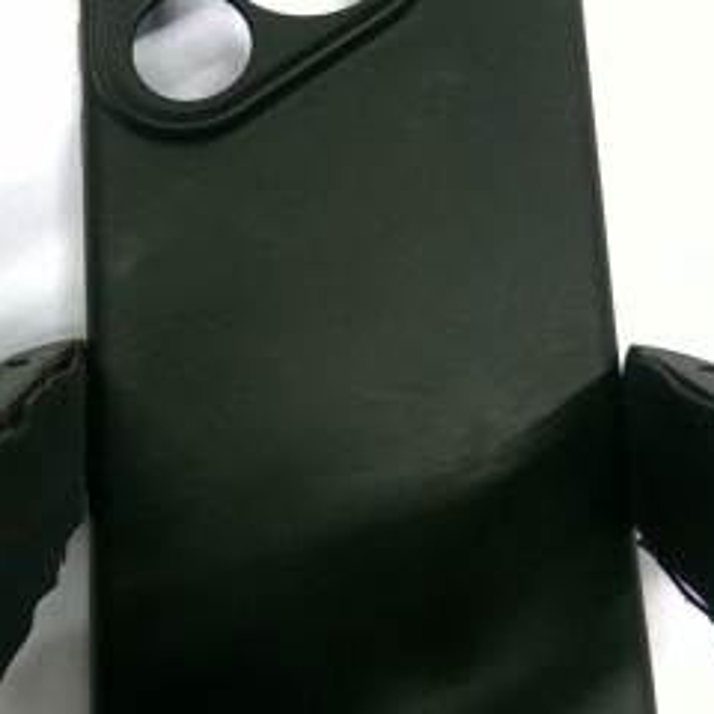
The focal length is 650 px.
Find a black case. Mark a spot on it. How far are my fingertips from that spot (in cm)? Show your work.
Where the fingertips would meet: at (346, 400), depth ~ 11.4 cm
Black case: at (358, 483), depth ~ 9.6 cm
Ahead = object depth - fingertip depth = 9.6 - 11.4 = -1.8 cm
Right of the fingertips ~ 0.0 cm
Down from the fingertips ~ 1.1 cm
Straight-line distance = sqrt(ahead**2 + right**2 + down**2) = sqrt((-1.8)**2 + 0.0**2 + 1.1**2) = 2.1 cm
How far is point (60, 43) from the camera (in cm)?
10.7
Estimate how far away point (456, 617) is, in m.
0.094
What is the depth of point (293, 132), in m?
0.103
